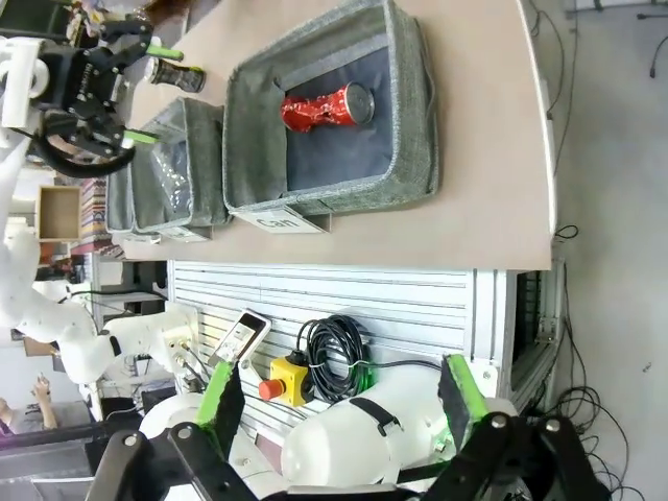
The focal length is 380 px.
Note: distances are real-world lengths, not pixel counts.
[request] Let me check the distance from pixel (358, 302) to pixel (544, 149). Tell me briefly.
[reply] 410 millimeters or so.
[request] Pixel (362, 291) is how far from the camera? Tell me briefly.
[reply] Roughly 634 millimeters.
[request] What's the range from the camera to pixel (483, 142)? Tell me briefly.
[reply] I'd estimate 348 millimeters.
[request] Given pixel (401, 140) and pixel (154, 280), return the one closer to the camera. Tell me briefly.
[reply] That's pixel (401, 140).
